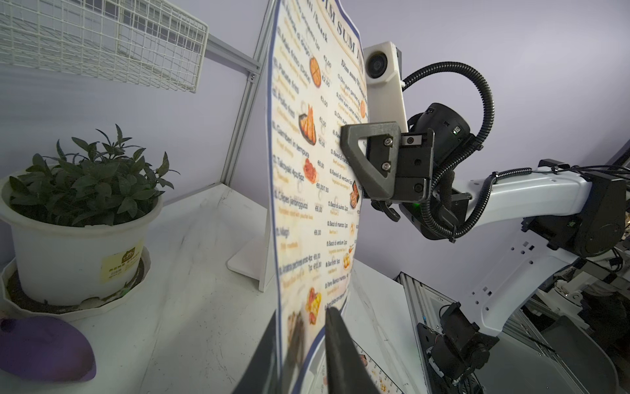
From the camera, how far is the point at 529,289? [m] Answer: 0.389 meters.
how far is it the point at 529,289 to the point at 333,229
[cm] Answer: 46.4 centimeters.
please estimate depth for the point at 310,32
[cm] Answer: 11.0 centimeters.
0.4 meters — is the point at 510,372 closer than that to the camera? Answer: No.
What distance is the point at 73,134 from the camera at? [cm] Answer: 35.2 centimeters.
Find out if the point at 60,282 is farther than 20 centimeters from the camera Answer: Yes.
